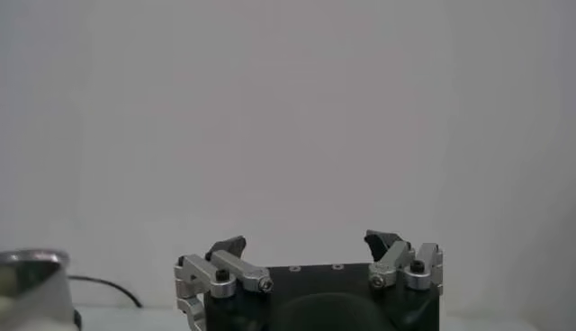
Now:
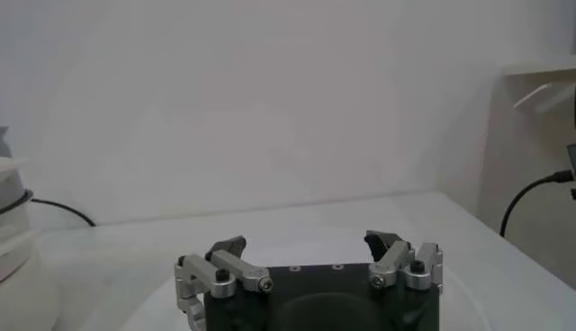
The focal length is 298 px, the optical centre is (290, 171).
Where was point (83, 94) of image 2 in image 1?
[144, 185]
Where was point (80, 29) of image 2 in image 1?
[148, 127]
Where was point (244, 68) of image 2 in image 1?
[299, 170]
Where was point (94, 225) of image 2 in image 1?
[141, 306]
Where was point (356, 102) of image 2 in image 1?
[421, 211]
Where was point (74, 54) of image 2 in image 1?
[140, 148]
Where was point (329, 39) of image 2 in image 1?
[392, 144]
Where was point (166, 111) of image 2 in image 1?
[219, 205]
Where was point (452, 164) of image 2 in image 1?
[541, 288]
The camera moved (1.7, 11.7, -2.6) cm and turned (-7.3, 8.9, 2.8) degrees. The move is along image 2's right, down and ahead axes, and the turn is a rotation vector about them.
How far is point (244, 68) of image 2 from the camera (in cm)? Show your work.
Same point in image 1: (299, 170)
Lens distortion: small
Corrected for the turn = (299, 170) rotated by (7.3, -8.9, -2.8) degrees = (251, 132)
Disparity in y = 132 - 68 = 64 px
Pixels from centre = 132 - 171 = -39 px
Depth = (focal length * move down - pixels from centre * move ahead) / disparity = (298 * 11.7 - (-39) * (-2.6)) / 64 = (3486.6 - 101.4) / 64 = 3385.2 / 64 = 52.9 cm
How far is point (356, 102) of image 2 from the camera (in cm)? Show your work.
Same point in image 1: (421, 211)
Lens distortion: small
Corrected for the turn = (421, 211) rotated by (7.3, -8.9, -2.8) degrees = (369, 167)
Disparity in y = 167 - 102 = 65 px
Pixels from centre = 167 - 171 = -4 px
Depth = (focal length * move down - pixels from centre * move ahead) / disparity = (298 * 11.7 - (-4) * (-2.6)) / 65 = (3486.6 - 10.4) / 65 = 3476.2 / 65 = 53.5 cm
